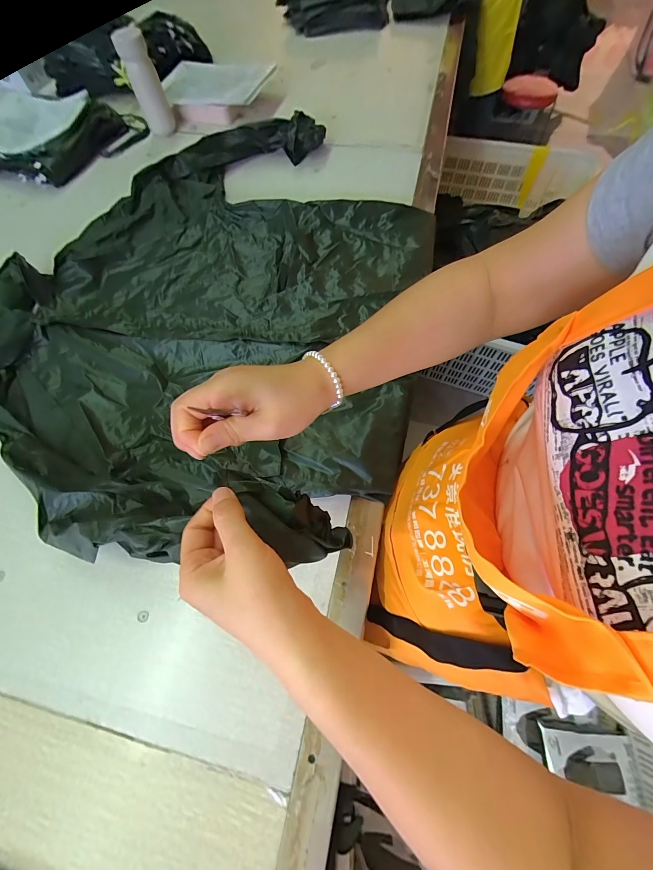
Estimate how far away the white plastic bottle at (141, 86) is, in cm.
79.3
